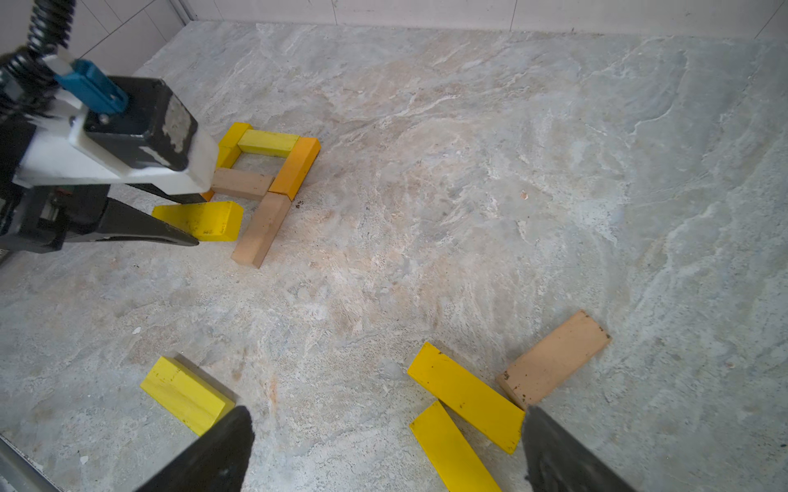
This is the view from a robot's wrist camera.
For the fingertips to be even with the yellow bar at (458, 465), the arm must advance 5 centimeters.
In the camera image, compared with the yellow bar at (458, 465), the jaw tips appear higher.
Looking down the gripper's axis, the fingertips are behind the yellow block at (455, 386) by 9 centimeters.
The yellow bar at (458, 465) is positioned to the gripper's right.
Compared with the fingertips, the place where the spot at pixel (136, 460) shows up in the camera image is lower.
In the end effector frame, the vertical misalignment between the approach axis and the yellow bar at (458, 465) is 12 centimeters down.
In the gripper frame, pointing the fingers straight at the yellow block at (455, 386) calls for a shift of 6 centimeters right and 10 centimeters down.
